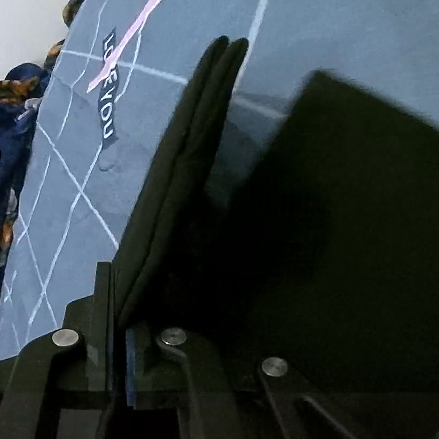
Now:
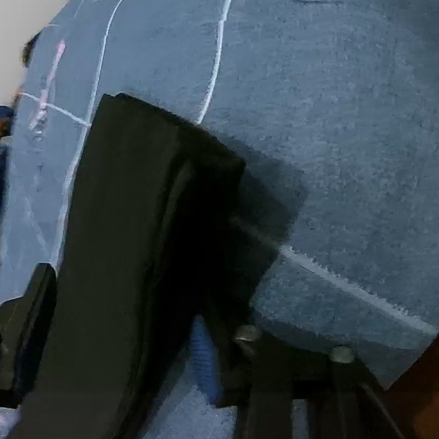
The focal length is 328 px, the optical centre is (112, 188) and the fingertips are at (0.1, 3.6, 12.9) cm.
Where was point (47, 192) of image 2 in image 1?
[128, 171]
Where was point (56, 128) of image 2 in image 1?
[141, 93]
